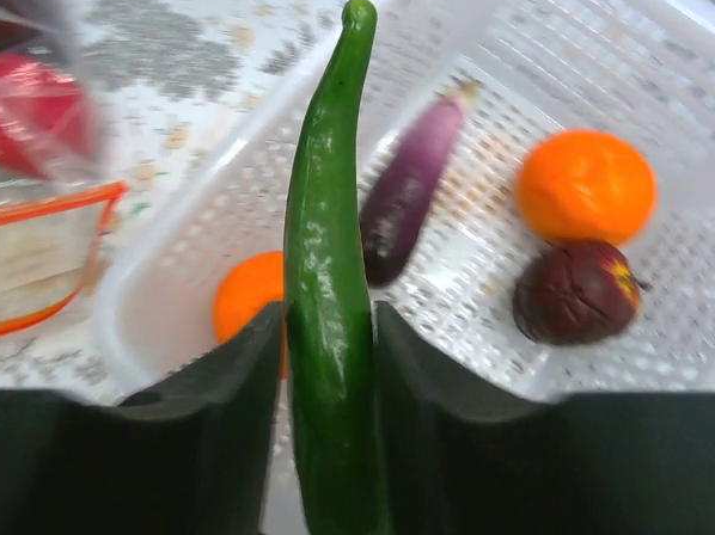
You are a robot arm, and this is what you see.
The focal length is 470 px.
The separation between the fingertips and the long green cucumber located at [330, 260] measures 19 mm.
To center on the purple eggplant located at [411, 195], the arm must translate right.
The left-right offset of the dark plum located at [575, 293] with respect to the end effector is 135 mm right.
Looking down the gripper's axis, the fingertips are behind the purple eggplant located at [411, 195] by 132 mm.
